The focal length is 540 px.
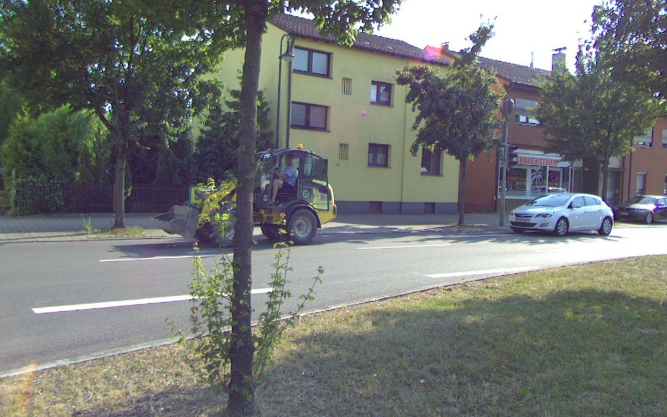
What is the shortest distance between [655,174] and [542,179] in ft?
24.2

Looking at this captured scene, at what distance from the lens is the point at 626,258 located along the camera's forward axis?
11770 millimetres

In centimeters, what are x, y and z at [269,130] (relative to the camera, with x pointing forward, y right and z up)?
(2205, -267, 313)

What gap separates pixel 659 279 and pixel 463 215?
16.5 meters

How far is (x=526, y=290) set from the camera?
773 cm

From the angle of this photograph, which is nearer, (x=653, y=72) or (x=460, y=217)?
(x=653, y=72)

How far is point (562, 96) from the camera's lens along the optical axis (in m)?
26.5

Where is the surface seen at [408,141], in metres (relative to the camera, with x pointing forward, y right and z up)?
(21.99, 2.96, 2.57)

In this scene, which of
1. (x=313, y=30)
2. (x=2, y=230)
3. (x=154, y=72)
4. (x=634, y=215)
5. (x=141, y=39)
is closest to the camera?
(x=313, y=30)

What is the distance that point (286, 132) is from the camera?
857 inches

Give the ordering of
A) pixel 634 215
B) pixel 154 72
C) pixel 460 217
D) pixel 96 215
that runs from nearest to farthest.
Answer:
pixel 154 72, pixel 96 215, pixel 460 217, pixel 634 215

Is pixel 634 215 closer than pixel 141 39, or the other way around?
pixel 141 39

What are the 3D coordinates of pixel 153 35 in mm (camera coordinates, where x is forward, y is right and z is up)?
(3611, -1269, 1170)

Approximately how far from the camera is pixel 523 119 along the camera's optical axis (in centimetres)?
3127

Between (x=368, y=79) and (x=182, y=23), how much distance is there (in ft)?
72.1

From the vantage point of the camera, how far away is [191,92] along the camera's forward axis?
1477 centimetres

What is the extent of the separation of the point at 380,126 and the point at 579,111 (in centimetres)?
902

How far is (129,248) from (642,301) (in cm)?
863

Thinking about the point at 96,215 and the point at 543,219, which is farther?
the point at 543,219

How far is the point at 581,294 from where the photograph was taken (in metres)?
7.50

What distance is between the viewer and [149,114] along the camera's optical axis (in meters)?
14.1

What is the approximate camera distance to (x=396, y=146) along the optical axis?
2575cm

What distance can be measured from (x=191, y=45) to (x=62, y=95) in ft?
38.1
